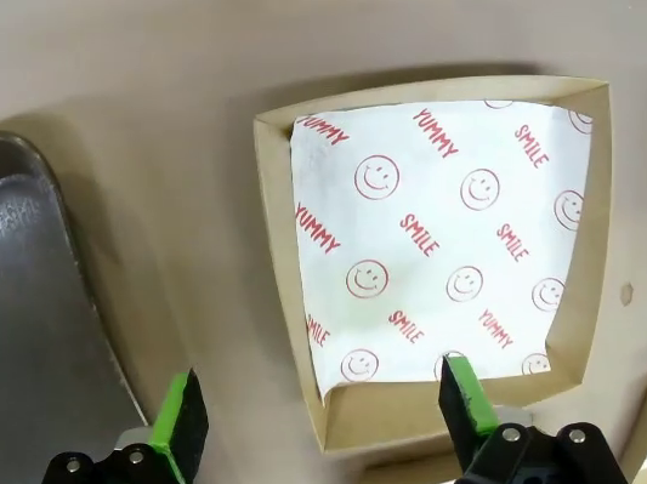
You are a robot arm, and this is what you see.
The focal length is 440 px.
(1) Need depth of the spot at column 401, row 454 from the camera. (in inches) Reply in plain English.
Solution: The spot at column 401, row 454 is at a depth of 9.2 inches.
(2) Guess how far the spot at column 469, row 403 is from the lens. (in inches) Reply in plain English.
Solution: The photo places the spot at column 469, row 403 at a depth of 4.5 inches.
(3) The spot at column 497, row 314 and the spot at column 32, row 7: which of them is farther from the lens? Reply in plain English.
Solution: Comparing the spot at column 32, row 7 and the spot at column 497, row 314, the more distant object is the spot at column 497, row 314.
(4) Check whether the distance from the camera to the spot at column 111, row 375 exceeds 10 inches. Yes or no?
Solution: no
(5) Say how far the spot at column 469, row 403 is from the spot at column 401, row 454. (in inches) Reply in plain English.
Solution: The distance from the spot at column 469, row 403 to the spot at column 401, row 454 is 5.6 inches.
